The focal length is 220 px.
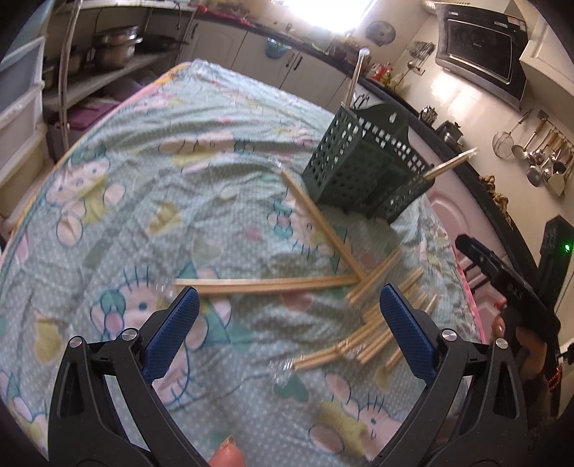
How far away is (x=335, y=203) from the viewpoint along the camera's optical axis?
0.300 m

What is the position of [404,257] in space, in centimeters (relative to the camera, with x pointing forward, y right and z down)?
(32.0, 19.0, 4.6)

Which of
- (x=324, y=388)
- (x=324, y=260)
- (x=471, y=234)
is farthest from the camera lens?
(x=471, y=234)

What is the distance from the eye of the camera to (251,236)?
0.210 meters

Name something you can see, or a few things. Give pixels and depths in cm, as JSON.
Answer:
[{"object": "desk", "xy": [144, 201], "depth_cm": 17.6}]

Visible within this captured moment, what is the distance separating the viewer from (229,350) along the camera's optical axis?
0.139 meters

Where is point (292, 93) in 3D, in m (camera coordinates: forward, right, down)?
(1.499, 0.045, -1.055)

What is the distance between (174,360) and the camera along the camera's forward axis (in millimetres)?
116

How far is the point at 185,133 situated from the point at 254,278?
0.217 metres

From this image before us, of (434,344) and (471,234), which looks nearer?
(434,344)

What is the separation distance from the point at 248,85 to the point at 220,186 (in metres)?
0.420

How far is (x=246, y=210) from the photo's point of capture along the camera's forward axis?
0.748 feet

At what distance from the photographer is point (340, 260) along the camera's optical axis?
246 mm

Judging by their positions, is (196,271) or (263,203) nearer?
(196,271)

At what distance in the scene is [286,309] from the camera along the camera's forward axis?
0.180 m

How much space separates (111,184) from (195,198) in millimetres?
94

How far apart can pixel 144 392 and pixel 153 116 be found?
33.8 centimetres

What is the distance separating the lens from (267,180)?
0.275 m
